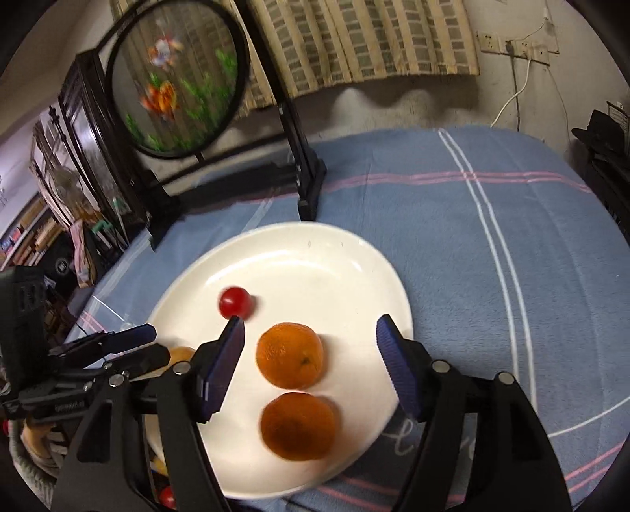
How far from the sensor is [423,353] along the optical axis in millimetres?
80

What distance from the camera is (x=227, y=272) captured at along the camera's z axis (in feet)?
0.872

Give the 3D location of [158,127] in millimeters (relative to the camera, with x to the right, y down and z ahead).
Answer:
(-262, -223, 307)

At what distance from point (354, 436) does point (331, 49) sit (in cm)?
97.4

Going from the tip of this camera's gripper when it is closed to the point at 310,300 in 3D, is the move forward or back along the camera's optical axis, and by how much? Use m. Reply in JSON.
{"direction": "forward", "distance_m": 0.082}

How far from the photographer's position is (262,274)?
9.98 inches

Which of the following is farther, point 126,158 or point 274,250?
point 126,158

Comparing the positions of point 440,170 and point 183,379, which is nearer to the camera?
point 183,379

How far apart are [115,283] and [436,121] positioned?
1.098 metres

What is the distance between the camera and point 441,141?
1.064 ft

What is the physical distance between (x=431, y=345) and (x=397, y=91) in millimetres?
895

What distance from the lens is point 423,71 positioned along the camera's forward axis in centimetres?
49.9

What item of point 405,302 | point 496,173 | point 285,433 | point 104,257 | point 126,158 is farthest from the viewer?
point 104,257

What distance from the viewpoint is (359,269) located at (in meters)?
0.201

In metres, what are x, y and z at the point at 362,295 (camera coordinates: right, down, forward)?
(0.040, 0.031, 0.190)

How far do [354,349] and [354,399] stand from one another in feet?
0.123

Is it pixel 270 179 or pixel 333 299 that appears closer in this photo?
pixel 333 299

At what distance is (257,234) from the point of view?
0.265 metres

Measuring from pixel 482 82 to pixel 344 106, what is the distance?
563 mm

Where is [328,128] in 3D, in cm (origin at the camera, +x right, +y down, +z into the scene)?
(6.8, -52.4, 88.6)

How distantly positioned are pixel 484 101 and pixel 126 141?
3.592ft

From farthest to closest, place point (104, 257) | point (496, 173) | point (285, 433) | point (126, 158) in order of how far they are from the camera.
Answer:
point (104, 257) > point (126, 158) > point (496, 173) > point (285, 433)

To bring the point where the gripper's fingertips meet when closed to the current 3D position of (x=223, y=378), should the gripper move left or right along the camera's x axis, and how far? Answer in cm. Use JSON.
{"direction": "left", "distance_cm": 3.5}

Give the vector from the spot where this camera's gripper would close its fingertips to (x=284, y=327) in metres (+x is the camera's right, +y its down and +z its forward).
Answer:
(-0.019, 0.010, 0.026)

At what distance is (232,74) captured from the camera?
0.246 meters

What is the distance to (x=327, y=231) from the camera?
0.231 metres

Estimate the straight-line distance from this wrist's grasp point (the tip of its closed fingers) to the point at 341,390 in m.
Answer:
0.059
